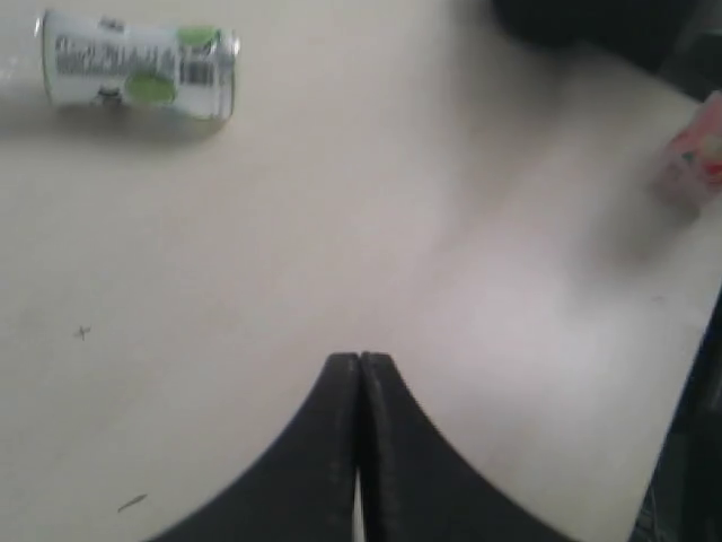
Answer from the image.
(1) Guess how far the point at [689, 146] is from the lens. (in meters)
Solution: I'd estimate 0.554 meters.
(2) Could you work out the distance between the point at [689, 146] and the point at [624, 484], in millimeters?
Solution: My estimate is 364 millimeters.
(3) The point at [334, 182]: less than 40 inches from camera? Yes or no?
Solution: Yes.
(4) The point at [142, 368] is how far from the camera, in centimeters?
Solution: 32.4 centimeters from the camera.
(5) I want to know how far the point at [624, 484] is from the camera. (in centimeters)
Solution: About 33.9 centimeters.
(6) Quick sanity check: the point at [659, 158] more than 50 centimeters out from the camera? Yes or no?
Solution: Yes.
